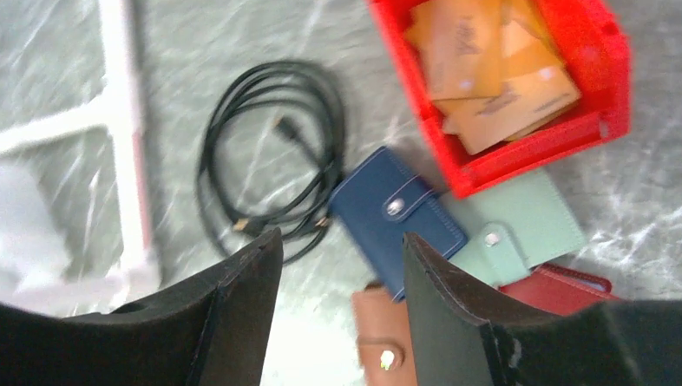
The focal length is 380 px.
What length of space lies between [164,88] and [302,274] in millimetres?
258

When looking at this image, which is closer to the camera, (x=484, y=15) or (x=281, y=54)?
(x=484, y=15)

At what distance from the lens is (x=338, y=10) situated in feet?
1.142

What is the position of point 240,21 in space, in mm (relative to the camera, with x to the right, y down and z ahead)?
(-102, -176, 387)

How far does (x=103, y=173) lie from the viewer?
17.58 inches

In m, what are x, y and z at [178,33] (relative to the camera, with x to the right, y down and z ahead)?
(-0.178, -0.175, 0.416)

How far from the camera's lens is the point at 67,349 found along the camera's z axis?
44 millimetres

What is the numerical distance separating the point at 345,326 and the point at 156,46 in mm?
364

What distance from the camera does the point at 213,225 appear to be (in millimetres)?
388

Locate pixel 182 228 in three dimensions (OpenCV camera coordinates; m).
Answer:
(-0.167, 0.037, 0.402)

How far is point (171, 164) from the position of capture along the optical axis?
0.411m

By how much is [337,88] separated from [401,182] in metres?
0.114

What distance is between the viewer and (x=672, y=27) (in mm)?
257

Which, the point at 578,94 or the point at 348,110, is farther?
the point at 348,110

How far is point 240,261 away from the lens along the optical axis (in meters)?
0.108

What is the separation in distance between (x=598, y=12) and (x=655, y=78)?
3.82 inches

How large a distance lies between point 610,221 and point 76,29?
23.91 inches

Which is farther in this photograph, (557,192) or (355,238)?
(355,238)

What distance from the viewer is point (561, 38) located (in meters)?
0.263

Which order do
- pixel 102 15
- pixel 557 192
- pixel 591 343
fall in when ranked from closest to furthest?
pixel 591 343
pixel 557 192
pixel 102 15

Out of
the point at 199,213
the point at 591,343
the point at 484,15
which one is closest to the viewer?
the point at 591,343

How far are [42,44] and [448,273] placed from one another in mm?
613

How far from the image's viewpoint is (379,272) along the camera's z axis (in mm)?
289
